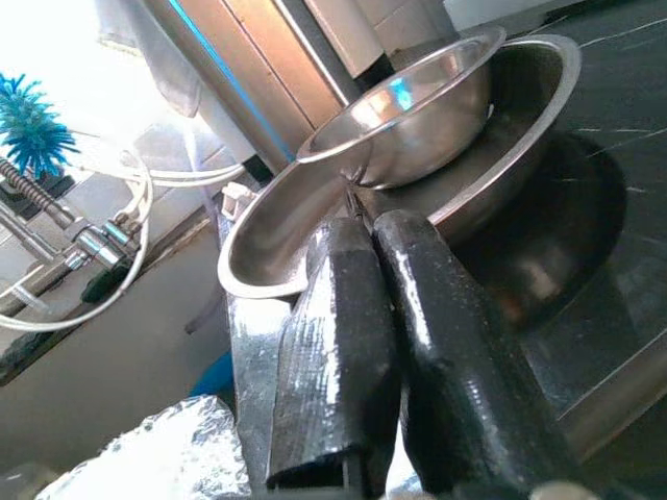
[request] Between the point at (647, 366) and the point at (221, 155), which is nearer the lens?
[reply] The point at (647, 366)
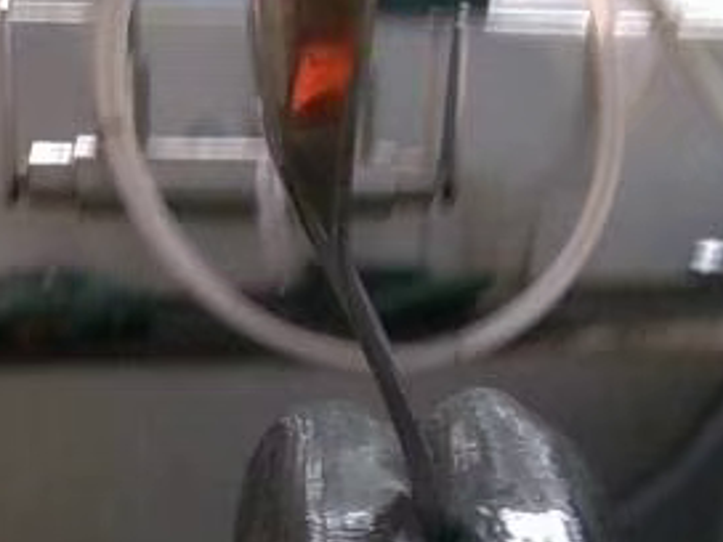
[request] Between the point at (325, 532) and the point at (131, 346), which is nearer the lens?
[reply] The point at (325, 532)
